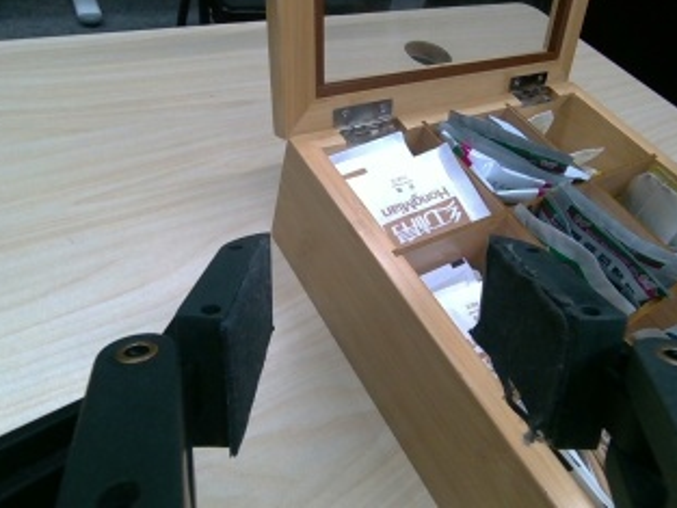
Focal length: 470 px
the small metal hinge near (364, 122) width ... 1.9 cm
